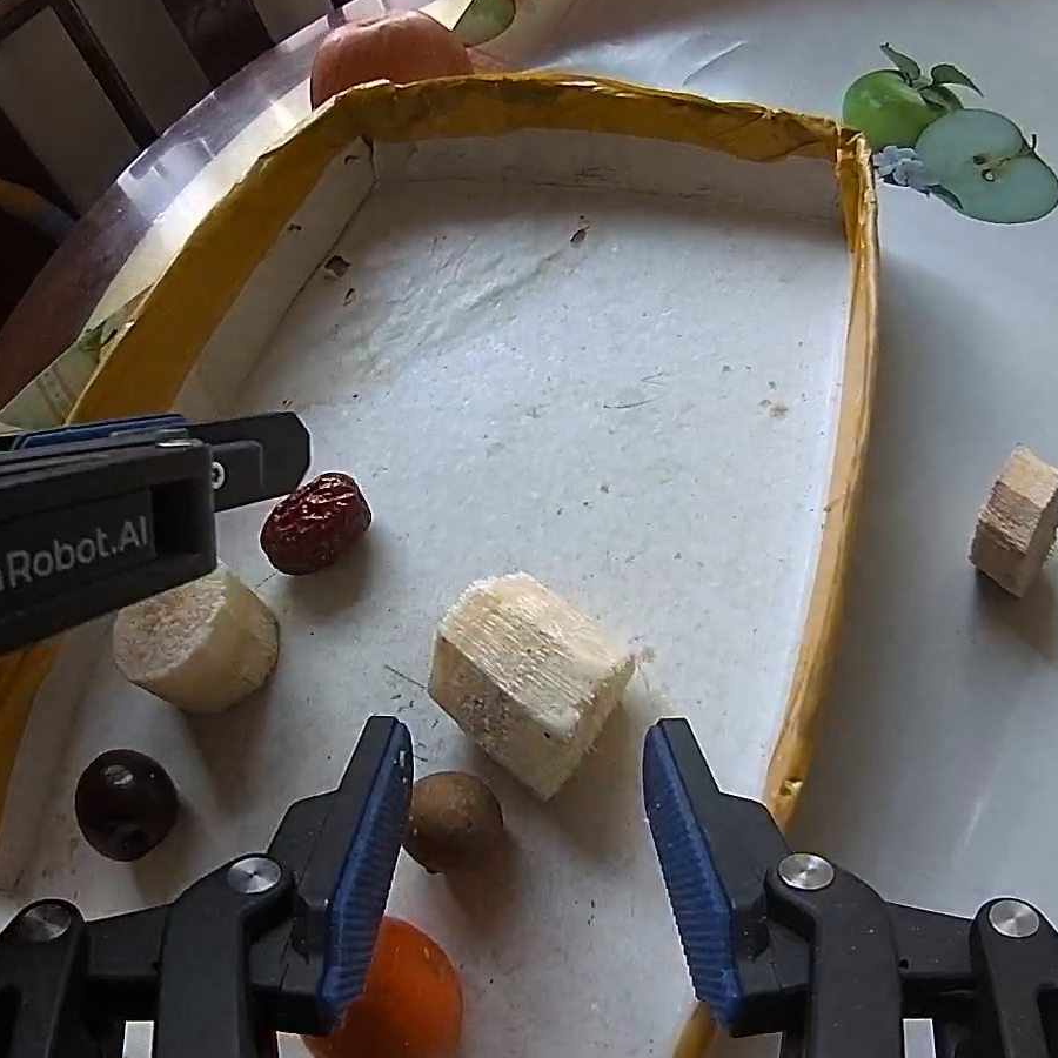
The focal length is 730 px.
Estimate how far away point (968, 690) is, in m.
0.140
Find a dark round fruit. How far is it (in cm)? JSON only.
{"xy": [121, 799], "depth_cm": 14.6}
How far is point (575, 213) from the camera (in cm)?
22.4
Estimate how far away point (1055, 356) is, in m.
0.168
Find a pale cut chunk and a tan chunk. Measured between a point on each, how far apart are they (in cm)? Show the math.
Pale cut chunk: pixel (526, 673), depth ≈ 13.0 cm
Tan chunk: pixel (1016, 529), depth ≈ 12.8 cm
Gap in the image plane ≈ 10.8 cm
Depth gap = 13.0 - 12.8 = 0.2 cm
Total distance = √(gap in the image plane² + depth gap²) = √(10.8² + 0.2²) = 10.8 cm
